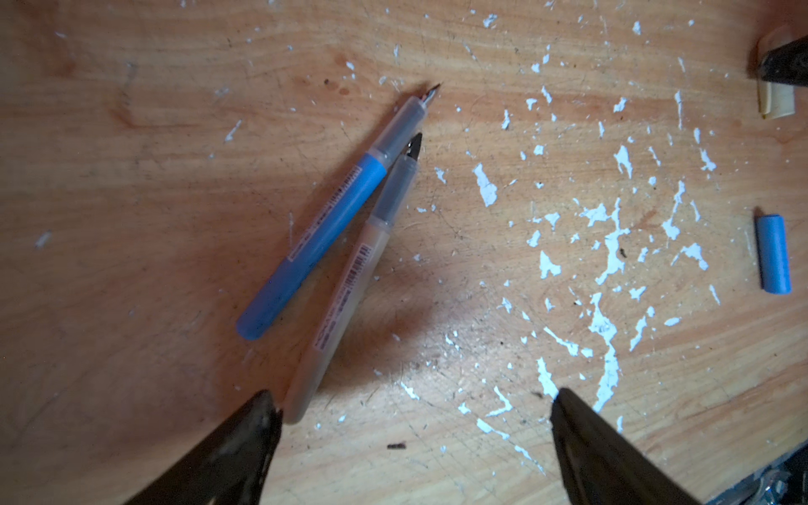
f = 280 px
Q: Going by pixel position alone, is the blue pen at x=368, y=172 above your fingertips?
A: Yes.
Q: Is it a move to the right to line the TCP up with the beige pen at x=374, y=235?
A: no
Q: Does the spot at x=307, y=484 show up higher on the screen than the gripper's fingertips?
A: No.
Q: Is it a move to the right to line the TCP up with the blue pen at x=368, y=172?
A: no
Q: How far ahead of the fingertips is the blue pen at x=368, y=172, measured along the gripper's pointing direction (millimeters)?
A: 51 millimeters more.
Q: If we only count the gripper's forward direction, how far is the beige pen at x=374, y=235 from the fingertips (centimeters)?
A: The beige pen at x=374, y=235: 4.3 centimeters.
